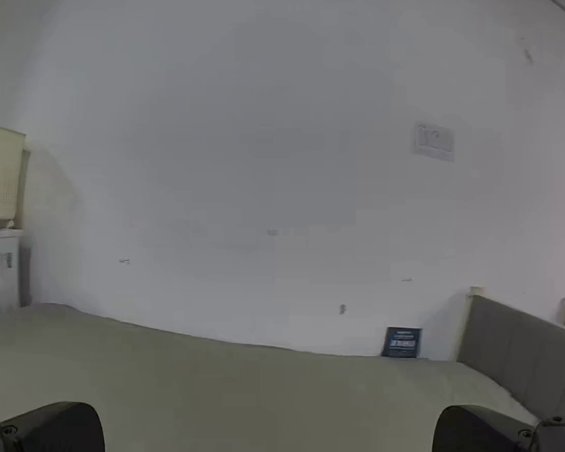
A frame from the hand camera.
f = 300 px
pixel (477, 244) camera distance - 123 cm
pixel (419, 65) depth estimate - 124 cm
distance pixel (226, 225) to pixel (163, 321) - 52 cm
